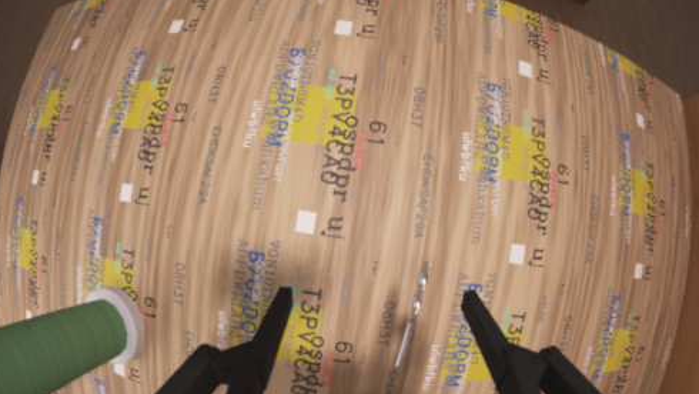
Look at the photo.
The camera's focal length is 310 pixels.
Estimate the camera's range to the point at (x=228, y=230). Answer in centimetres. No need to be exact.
28 centimetres

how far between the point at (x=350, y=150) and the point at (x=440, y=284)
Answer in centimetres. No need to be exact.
15 centimetres

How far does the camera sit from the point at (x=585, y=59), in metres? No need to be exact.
0.31 metres

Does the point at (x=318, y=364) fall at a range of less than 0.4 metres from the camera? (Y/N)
Y

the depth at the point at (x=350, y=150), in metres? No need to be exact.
0.29 metres

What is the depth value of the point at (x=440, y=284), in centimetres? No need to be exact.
28 centimetres

